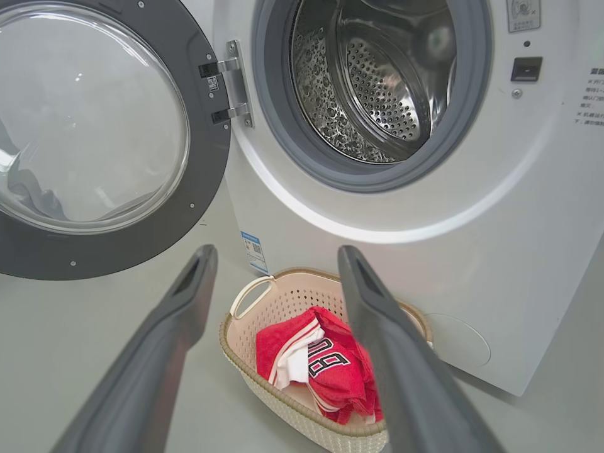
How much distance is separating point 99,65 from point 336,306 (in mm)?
515

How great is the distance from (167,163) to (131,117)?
8.1 centimetres

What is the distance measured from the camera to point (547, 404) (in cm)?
49.0

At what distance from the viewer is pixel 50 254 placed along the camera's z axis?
396 millimetres

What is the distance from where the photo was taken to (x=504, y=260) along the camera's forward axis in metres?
0.396

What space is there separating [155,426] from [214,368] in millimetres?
611

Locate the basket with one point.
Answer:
(246, 296)

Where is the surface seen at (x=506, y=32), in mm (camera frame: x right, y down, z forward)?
(189, -181, 316)

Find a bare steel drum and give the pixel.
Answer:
(379, 76)

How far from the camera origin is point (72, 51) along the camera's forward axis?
0.359 metres

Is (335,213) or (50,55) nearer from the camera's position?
(50,55)

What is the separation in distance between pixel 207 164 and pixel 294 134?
6.20 inches

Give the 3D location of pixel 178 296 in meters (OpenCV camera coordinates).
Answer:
(-0.036, 0.020, 0.085)

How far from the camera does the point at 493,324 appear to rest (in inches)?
17.60

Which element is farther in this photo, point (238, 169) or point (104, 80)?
point (238, 169)

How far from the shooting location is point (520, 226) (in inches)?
14.44

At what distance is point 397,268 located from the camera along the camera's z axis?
49.4 centimetres

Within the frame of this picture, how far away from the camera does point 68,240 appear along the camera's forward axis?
40.8 centimetres
